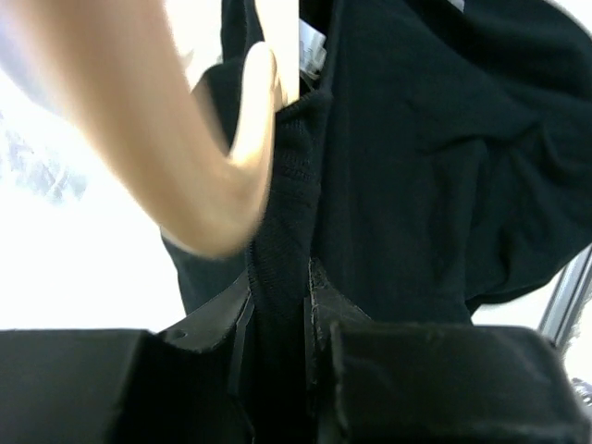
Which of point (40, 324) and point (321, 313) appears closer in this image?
point (321, 313)

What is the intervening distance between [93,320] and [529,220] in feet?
1.247

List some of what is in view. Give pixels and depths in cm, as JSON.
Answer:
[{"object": "t-shirt", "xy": [436, 157], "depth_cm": 25.3}]

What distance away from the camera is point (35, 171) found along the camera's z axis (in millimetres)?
225

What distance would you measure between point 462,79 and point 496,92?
1.02 inches

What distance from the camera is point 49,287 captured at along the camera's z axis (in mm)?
350

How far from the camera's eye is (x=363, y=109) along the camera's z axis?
0.825 feet

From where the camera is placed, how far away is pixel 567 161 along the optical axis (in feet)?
0.811

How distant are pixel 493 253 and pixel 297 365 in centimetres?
20.0

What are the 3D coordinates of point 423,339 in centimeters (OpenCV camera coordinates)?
(1.1, 1.0, 3.3)

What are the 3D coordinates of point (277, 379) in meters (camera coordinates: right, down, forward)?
(-0.006, 0.042, 0.100)

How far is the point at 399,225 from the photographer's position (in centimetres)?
24.4

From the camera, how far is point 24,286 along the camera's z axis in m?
0.354

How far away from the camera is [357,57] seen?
24.5 centimetres

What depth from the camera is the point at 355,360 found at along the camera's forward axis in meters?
0.032

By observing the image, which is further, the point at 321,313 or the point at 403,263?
the point at 403,263

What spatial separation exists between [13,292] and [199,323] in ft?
1.254

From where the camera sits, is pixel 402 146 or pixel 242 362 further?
pixel 402 146
